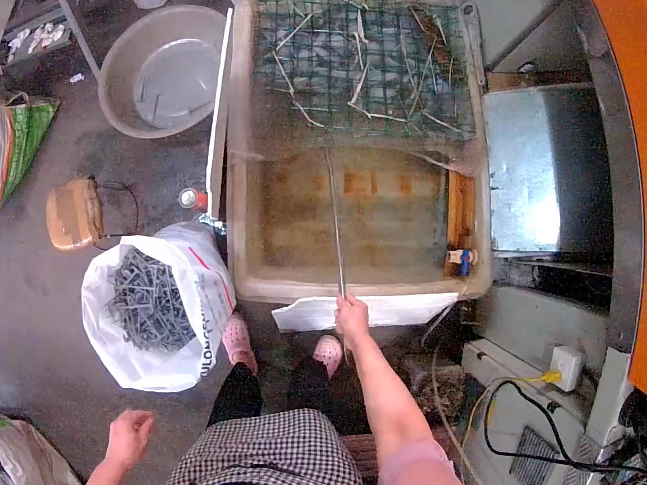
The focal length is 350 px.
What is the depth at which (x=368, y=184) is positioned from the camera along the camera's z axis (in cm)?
114.2

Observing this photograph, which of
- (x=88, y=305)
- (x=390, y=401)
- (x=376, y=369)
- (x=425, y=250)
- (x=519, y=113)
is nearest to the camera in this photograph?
(x=390, y=401)

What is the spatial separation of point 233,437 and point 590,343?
80.0cm

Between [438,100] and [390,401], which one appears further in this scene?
[438,100]

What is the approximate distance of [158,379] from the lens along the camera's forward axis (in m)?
0.67

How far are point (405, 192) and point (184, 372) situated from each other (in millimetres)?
864

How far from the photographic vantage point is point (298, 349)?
115.9 cm

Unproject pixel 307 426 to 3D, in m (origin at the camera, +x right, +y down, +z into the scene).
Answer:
(-0.027, 0.398, 0.671)

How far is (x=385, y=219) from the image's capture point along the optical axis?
1.14 metres

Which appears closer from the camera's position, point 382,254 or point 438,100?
point 438,100

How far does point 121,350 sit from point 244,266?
0.41m

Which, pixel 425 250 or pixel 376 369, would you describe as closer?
pixel 376 369

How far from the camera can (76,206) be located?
0.89 meters

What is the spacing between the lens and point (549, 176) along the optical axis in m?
0.86

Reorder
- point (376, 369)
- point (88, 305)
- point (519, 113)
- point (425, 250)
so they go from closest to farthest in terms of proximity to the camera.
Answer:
point (376, 369)
point (88, 305)
point (519, 113)
point (425, 250)

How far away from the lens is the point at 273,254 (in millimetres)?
1109

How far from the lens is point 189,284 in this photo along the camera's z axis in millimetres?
679

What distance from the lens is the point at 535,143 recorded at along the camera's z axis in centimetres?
88.5

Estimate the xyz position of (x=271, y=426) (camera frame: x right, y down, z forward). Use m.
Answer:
(-0.103, 0.398, 0.666)

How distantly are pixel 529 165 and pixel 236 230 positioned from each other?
2.977ft

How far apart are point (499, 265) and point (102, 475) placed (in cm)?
123.2

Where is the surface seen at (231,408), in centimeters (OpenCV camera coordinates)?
(-26.9, 50.6, 93.3)

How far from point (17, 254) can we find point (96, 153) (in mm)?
634
